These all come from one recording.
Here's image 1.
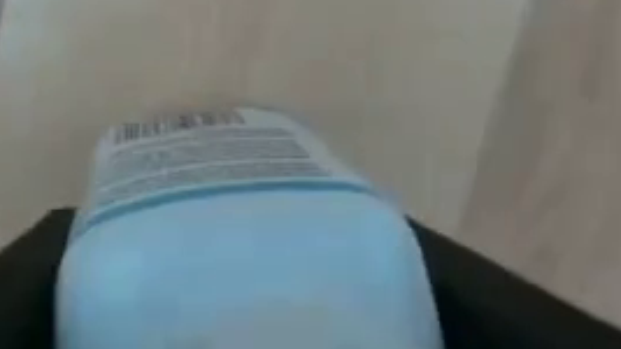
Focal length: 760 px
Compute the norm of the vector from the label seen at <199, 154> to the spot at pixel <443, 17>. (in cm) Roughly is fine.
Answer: 6
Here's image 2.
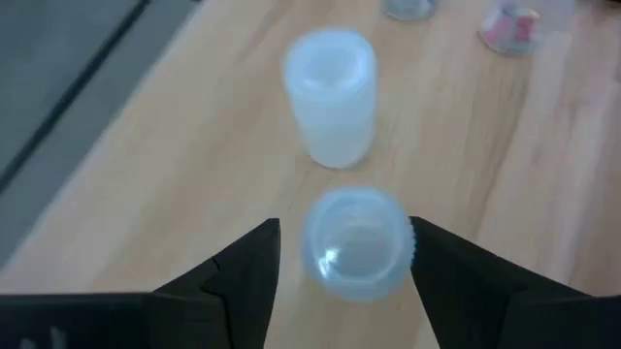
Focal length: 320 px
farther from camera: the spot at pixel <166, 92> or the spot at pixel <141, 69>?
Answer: spot at pixel <141, 69>
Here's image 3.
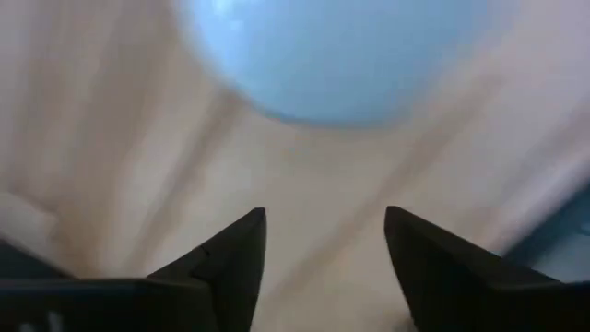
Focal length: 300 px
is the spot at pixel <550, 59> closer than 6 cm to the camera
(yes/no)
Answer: No.
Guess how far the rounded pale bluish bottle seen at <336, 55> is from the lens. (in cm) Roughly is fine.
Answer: 12
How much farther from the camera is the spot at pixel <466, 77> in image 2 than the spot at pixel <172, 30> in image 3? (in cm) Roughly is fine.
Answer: 3
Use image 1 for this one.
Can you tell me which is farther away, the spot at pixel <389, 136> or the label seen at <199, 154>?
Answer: spot at pixel <389, 136>
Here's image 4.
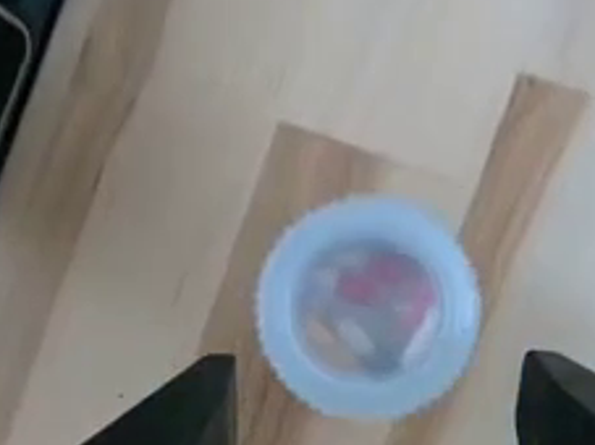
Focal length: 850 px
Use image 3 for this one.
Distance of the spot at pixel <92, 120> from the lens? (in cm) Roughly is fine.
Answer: 14
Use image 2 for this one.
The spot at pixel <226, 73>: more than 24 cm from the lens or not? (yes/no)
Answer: No.
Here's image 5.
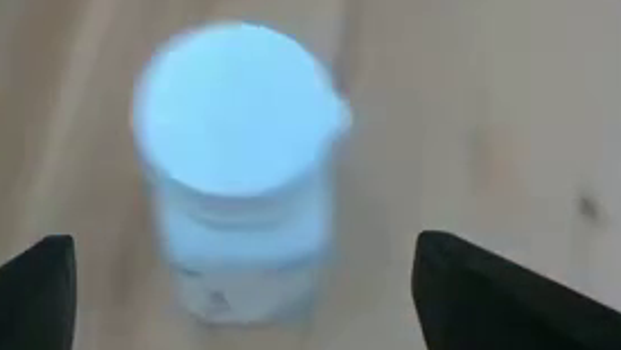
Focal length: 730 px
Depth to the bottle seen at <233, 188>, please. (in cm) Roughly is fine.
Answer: 13
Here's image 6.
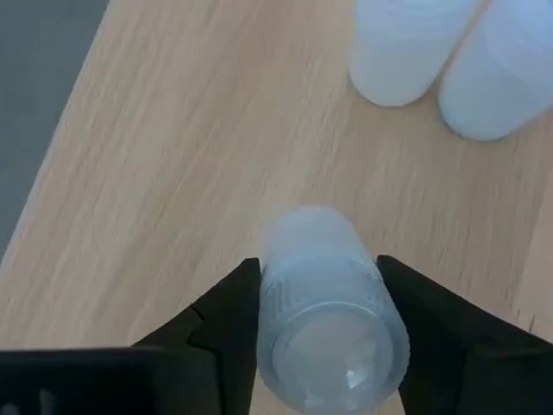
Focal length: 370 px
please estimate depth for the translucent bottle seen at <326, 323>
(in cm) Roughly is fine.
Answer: 8
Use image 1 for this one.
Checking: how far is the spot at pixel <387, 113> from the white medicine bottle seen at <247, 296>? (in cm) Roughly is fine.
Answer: 7
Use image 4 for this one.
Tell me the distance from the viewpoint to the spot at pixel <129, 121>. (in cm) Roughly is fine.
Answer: 18
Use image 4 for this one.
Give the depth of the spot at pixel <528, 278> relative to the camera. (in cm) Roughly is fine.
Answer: 17
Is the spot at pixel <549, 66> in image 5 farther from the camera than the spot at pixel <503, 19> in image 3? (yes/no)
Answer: Yes.
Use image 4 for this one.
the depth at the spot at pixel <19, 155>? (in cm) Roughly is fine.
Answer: 19
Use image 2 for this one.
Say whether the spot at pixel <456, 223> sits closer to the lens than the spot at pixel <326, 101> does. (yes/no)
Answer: No.
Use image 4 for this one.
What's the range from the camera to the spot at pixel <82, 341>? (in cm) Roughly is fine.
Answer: 18
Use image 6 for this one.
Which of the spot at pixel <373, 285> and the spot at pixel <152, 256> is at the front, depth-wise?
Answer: spot at pixel <373, 285>
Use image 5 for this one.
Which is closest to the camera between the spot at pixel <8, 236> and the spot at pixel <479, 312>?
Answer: spot at pixel <479, 312>
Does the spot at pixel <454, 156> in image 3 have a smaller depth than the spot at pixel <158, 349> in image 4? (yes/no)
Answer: Yes.
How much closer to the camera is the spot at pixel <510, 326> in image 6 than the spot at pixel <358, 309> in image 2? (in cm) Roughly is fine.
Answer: 6
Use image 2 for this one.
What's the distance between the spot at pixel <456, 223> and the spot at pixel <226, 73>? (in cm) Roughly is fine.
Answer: 14
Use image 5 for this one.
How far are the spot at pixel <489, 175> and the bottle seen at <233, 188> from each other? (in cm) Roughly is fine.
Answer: 12
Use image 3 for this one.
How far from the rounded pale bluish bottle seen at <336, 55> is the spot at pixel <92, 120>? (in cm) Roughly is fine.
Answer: 12
